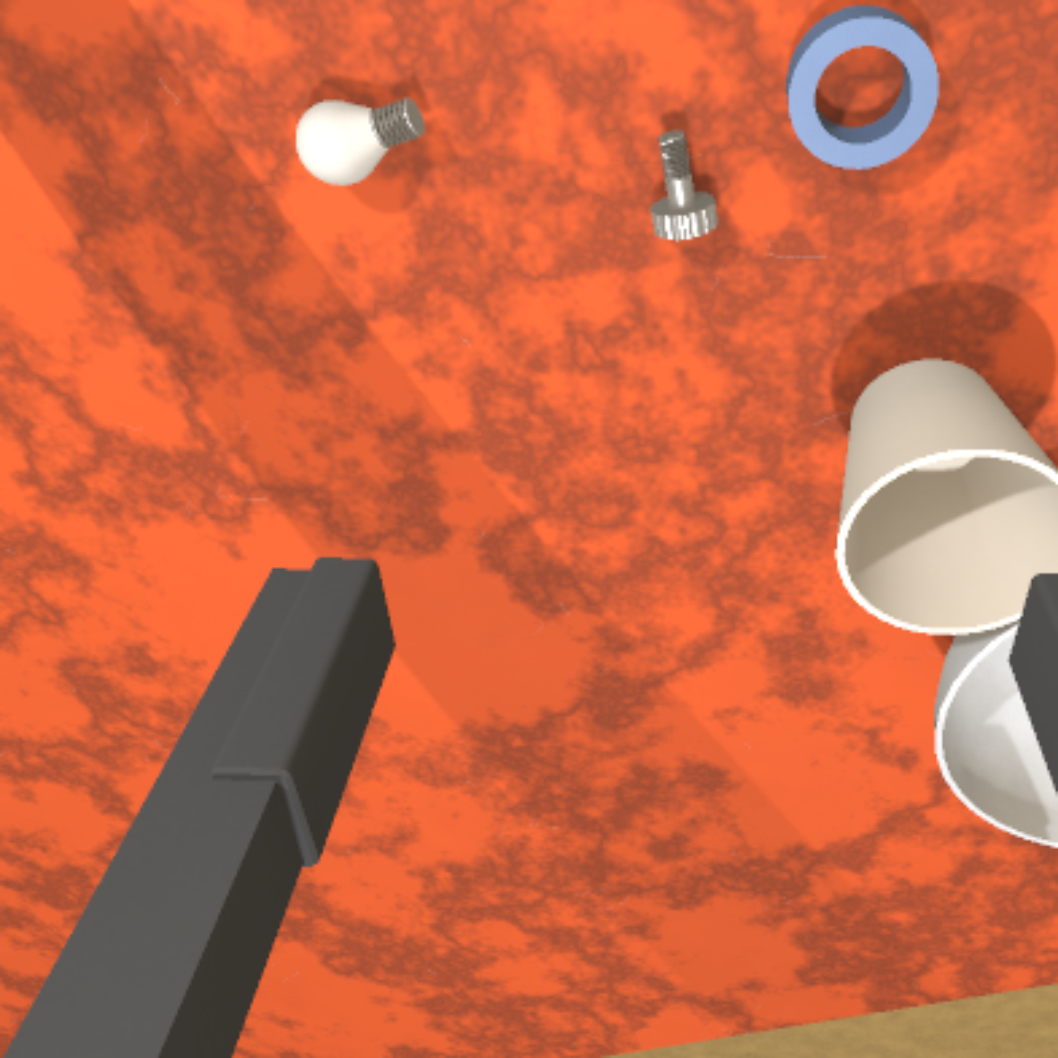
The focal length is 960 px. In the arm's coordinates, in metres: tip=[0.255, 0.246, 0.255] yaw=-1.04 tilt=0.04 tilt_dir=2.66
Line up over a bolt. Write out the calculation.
Bolt: at (682, 200)
Going straight down, the gripper lands at: (722, 97)
Error right in the image: about -0.014 m
Error up in the image: about -0.031 m
Image right, in the arm's axes = (cos(yaw), sin(yaw)) = (cos(-1.04), sin(-1.04)) = (0.506, -0.862)
Image up, in the arm's axes = (-sin(yaw), cos(yaw)) = (0.862, 0.506)
Move = error right * image right + error up * image up = -0.014 * (0.506, -0.862) + (-0.031) * (0.862, 0.506) = (-0.034, -0.004) m
Goal = tip + move = (0.255, 0.246) + (-0.034, -0.004) = (0.221, 0.242) m
Distance to move = sqrt((-0.034)^2 + (-0.004)^2) = 0.034 m
Lined up before moving (within 0.02 m)? 0.034 >= 0.02, so no
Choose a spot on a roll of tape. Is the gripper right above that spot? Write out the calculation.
Roll of tape: at (887, 127)
Going straight down, the gripper lands at: (722, 97)
Error right in the image: about 0.057 m
Error up in the image: about -0.006 m
Image right, in the arm's axes = (cos(yaw), sin(yaw)) = (cos(-1.04), sin(-1.04)) = (0.506, -0.862)
Image up, in the arm's axes = (-sin(yaw), cos(yaw)) = (0.862, 0.506)
Move = error right * image right + error up * image up = 0.057 * (0.506, -0.862) + (-0.006) * (0.862, 0.506) = (0.024, -0.052) m
Goal = tip + move = (0.255, 0.246) + (0.024, -0.052) = (0.279, 0.194) m
Distance to move = sqrt(0.024^2 + (-0.052)^2) = 0.057 m
Lined up (within 0.02 m)? 0.057 >= 0.02, so no
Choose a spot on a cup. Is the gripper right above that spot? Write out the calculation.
Cup: at (948, 512)
Going straight down, the gripper lands at: (722, 97)
Error right in the image: about 0.102 m
Error up in the image: about -0.164 m
Image right, in the arm's axes = (cos(yaw), sin(yaw)) = (cos(-1.04), sin(-1.04)) = (0.506, -0.862)
Image up, in the arm's axes = (-sin(yaw), cos(yaw)) = (0.862, 0.506)
Move = error right * image right + error up * image up = 0.102 * (0.506, -0.862) + (-0.164) * (0.862, 0.506) = (-0.090, -0.171) m
Goal = tip + move = (0.255, 0.246) + (-0.090, -0.171) = (0.165, 0.075) m
Distance to move = sqrt((-0.090)^2 + (-0.171)^2) = 0.193 m
Lined up (within 0.02 m)? 0.193 >= 0.02, so no
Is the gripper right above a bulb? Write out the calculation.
Bulb: at (354, 138)
Going straight down, the gripper lands at: (722, 97)
Error right in the image: about -0.128 m
Error up in the image: about -0.008 m
Image right, in the arm's axes = (cos(yaw), sin(yaw)) = (cos(-1.04), sin(-1.04)) = (0.506, -0.862)
Image up, in the arm's axes = (-sin(yaw), cos(yaw)) = (0.862, 0.506)
Move = error right * image right + error up * image up = -0.128 * (0.506, -0.862) + (-0.008) * (0.862, 0.506) = (-0.072, 0.106) m
Goal = tip + move = (0.255, 0.246) + (-0.072, 0.106) = (0.183, 0.352) m
Distance to move = sqrt((-0.072)^2 + 0.106^2) = 0.128 m
Lined up (within 0.02 m)? 0.128 >= 0.02, so no
